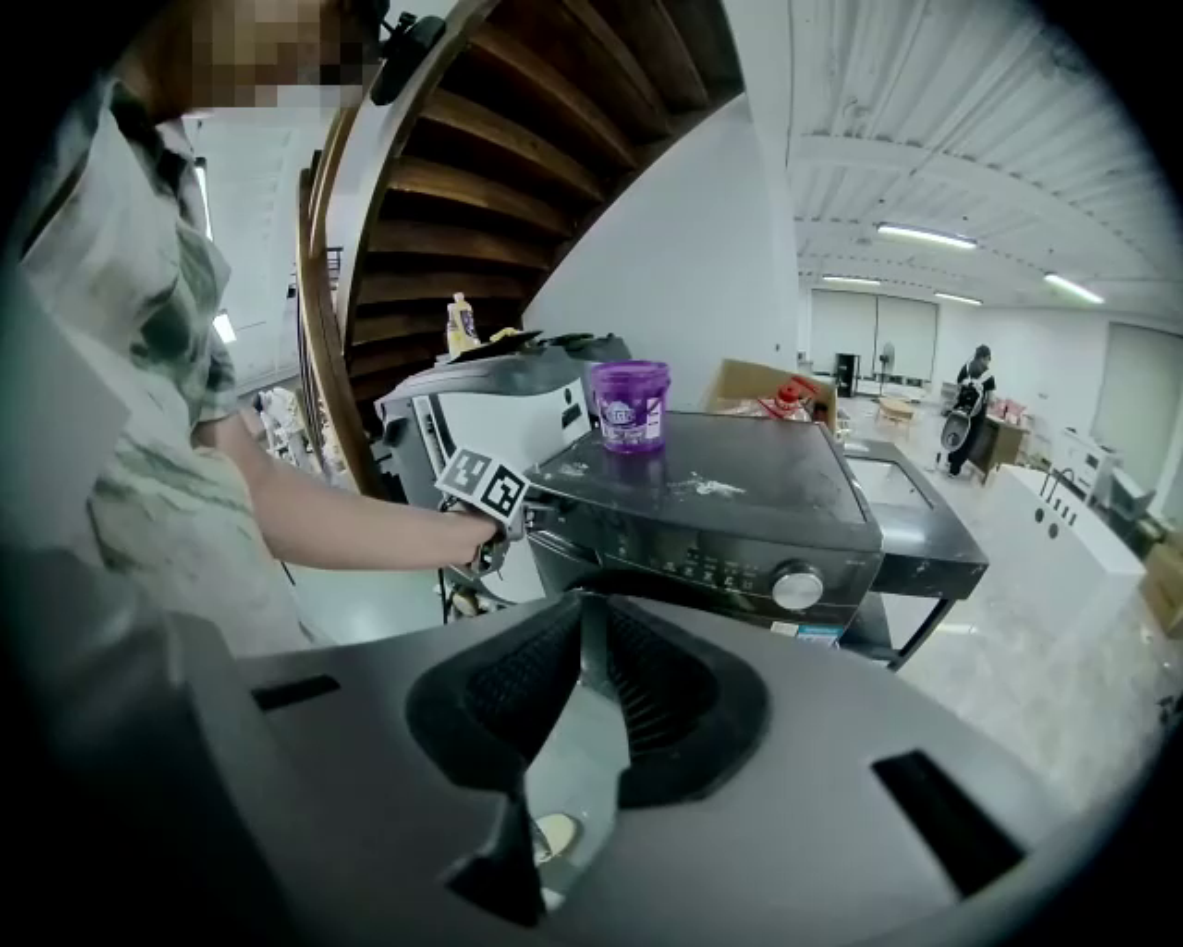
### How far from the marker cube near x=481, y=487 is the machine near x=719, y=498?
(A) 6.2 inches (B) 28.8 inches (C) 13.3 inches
C

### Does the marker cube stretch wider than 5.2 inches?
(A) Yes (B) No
B

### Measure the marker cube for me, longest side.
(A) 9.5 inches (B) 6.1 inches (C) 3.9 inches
C

